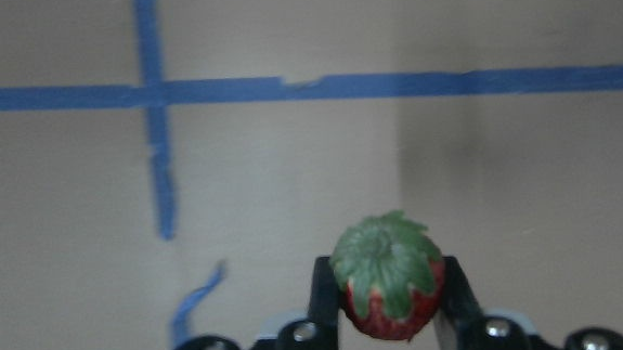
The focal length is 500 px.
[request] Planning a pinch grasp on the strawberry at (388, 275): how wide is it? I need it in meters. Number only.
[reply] 0.029
